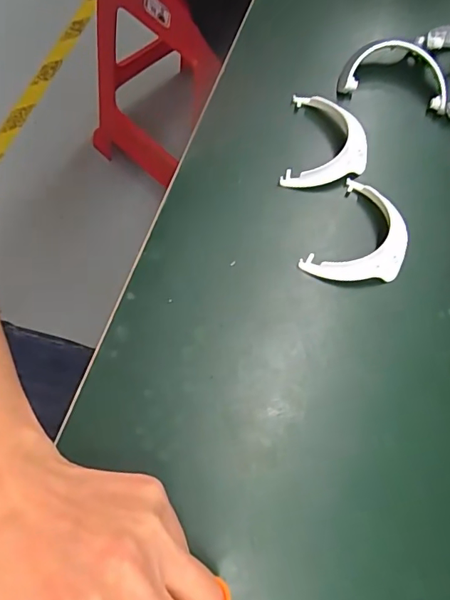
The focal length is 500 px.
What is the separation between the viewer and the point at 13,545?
16.7 centimetres

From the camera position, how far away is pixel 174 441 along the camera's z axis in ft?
0.79

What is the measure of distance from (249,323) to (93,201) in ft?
3.49

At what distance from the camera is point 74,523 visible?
0.581 ft

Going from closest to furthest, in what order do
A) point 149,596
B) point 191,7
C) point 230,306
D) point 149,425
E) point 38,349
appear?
point 149,596, point 149,425, point 230,306, point 38,349, point 191,7

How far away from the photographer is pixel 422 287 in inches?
11.16

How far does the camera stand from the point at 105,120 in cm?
108.6

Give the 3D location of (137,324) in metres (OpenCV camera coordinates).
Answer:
(-0.045, 0.013, 0.258)

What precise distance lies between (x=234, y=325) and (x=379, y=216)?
4.64 inches

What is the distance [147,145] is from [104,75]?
0.580 feet

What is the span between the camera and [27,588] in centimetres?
15.7

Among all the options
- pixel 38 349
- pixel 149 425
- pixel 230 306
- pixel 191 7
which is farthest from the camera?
pixel 191 7

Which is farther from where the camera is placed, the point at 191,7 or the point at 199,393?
the point at 191,7

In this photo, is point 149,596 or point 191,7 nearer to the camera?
point 149,596

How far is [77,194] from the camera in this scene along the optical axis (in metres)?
1.24

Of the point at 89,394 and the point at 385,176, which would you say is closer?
the point at 89,394

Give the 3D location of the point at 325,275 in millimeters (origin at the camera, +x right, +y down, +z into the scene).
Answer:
(56, -13, 276)

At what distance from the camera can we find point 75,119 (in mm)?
1174

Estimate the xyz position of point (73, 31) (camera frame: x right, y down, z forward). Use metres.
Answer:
(-0.397, -0.705, 1.299)

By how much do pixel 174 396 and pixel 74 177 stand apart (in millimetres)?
1096

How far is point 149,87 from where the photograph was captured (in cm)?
125.2

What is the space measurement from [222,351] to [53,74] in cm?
122.2
